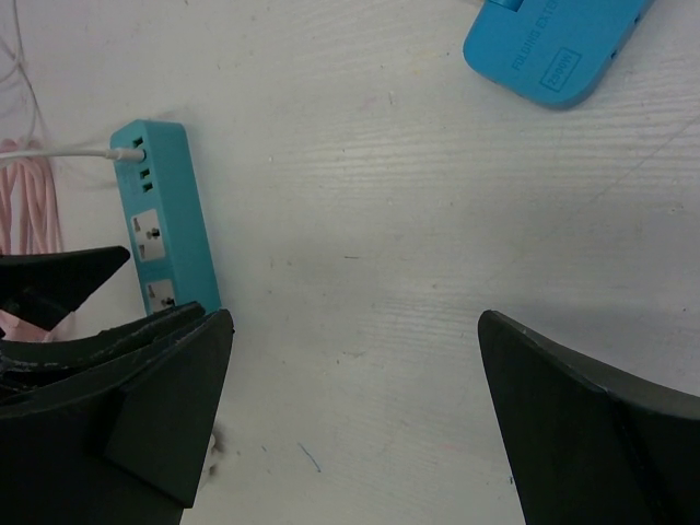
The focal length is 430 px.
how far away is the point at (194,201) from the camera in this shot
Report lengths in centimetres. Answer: Around 30.5 cm.
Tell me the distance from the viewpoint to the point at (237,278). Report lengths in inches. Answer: 11.8 in or so.
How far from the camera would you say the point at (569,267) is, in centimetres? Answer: Somewhere near 18.5 cm.
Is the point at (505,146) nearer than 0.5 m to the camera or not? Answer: Yes.
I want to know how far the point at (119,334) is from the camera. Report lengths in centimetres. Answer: The depth is 23.6 cm.
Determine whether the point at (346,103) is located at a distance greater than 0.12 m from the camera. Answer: Yes.
